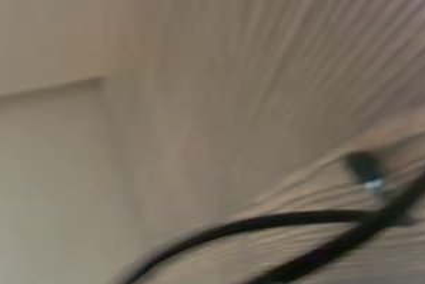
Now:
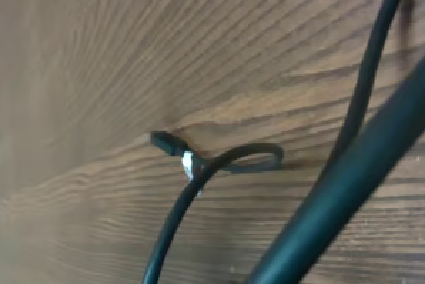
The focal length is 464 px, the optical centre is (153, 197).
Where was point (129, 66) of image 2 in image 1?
[258, 113]
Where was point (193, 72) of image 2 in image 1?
[328, 104]
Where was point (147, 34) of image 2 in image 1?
[270, 80]
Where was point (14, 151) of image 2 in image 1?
[161, 214]
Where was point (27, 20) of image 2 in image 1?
[148, 94]
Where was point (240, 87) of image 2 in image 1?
[385, 108]
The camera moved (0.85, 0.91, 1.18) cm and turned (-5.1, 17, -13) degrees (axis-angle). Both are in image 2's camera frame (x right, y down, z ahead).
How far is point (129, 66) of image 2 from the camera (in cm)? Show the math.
In image 1: (258, 113)
Lens distortion: small
Corrected for the turn = (258, 113) rotated by (5.1, -17, 13) degrees = (141, 83)
Parallax in y = 83 − 66 = 17 px
Pixels from centre = 83 − 197 = -114 px
Depth = (focal length × move down − pixels from centre × move ahead) / parallax = (464 × 0.91 − (-114) × 1.18) / 17 = (422.24 − (-134.52)) / 17 = 556.76 / 17 = 32.8 cm
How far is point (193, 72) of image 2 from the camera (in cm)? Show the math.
In image 1: (328, 104)
Lens distortion: small
Corrected for the turn = (328, 104) rotated by (5.1, -17, 13) degrees = (205, 93)
Parallax in y = 93 − 72 = 21 px
Pixels from centre = 93 − 197 = -104 px
Depth = (focal length × move down − pixels from centre × move ahead) / parallax = (464 × 0.91 − (-104) × 1.18) / 21 = (422.24 − (-122.72)) / 21 = 544.96 / 21 = 26.0 cm
